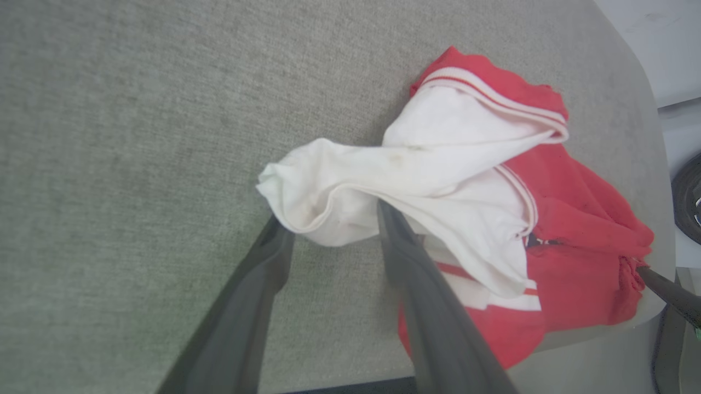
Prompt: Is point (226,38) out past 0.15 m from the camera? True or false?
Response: false

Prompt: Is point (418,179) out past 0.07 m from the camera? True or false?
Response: true

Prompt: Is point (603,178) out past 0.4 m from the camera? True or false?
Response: false

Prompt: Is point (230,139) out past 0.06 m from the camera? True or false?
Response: true

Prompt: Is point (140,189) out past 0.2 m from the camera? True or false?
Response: false

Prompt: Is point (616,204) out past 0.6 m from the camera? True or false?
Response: false

